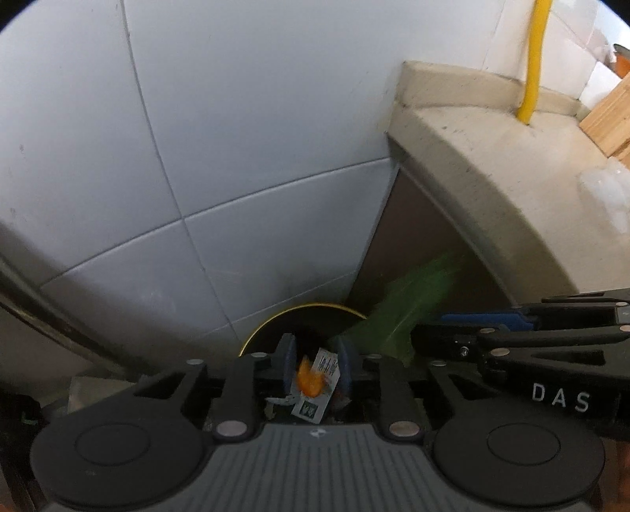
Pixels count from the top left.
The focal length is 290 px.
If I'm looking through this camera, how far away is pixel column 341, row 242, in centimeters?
39.0 centimeters.
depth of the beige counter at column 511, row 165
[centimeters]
19.5 centimeters.
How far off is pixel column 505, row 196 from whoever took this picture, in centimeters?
17.2 centimeters.
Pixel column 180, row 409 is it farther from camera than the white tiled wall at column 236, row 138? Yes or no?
No.
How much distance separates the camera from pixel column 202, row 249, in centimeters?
27.4 centimeters.
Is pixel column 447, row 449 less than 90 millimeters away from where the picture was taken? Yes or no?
Yes.
